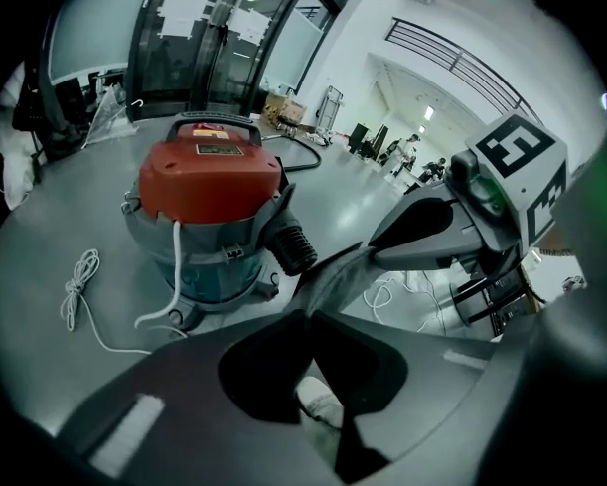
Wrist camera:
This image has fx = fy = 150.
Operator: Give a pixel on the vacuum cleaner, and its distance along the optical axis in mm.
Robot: (212, 216), 160 mm
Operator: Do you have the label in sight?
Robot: Yes.
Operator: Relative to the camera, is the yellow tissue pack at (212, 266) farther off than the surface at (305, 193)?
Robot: I'd need a view that shows the yellow tissue pack, and this one doesn't.
